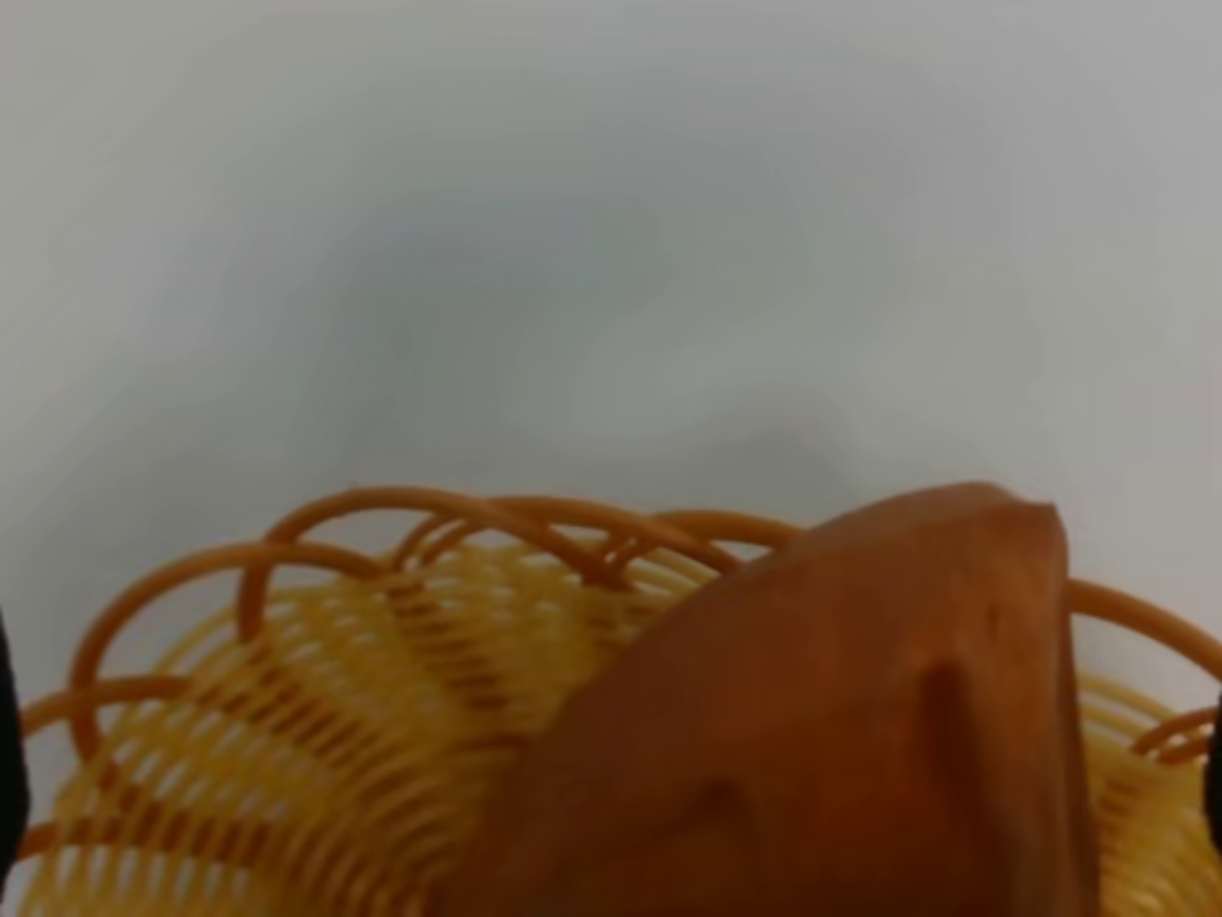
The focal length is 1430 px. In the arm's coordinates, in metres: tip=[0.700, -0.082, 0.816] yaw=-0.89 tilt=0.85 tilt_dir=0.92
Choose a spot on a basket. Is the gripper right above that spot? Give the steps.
Basket: at (306, 760)
Where the gripper would land: (797, 840)
Offset right in the picture ≈ -0.066 m
Offset up in the picture ≈ 0.011 m
Picture right, in the arm's axes = (cos(yaw), sin(yaw)) = (cos(-0.89), sin(-0.89)) = (0.629, -0.777)
Picture up, in the arm's axes = (-sin(yaw), cos(yaw)) = (0.777, 0.629)
Move = offset right × picture right + offset up × picture up = -0.066 × (0.629, -0.777) + 0.011 × (0.777, 0.629) = (-0.033, 0.058) m
Target = tip + move = (0.700, -0.082) + (-0.033, 0.058) = (0.667, -0.024) m
Length of the move = √((-0.033)² + 0.058²) = 0.067 m
Lined up (within 0.02 m)? 0.067 ≥ 0.02, so no
